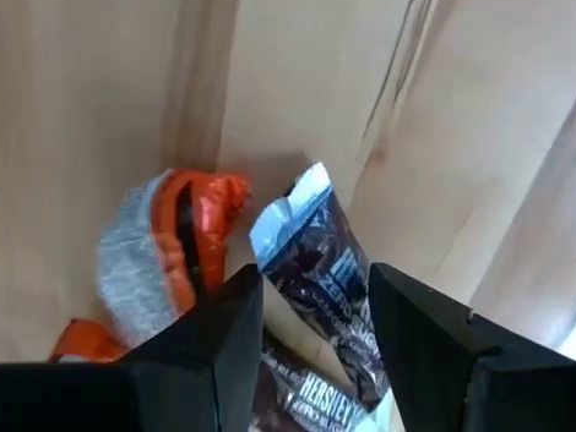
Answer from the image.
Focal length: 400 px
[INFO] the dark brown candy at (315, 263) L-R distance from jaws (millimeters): left: 3
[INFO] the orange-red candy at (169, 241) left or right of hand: left
